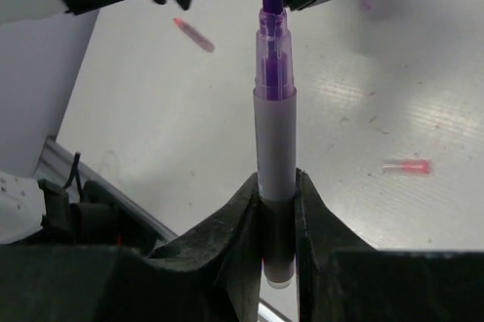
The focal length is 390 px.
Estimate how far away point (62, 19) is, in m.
0.715
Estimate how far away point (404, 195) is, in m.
0.356
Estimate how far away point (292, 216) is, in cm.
12.0
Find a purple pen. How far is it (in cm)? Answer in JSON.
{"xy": [273, 93], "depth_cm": 9.4}
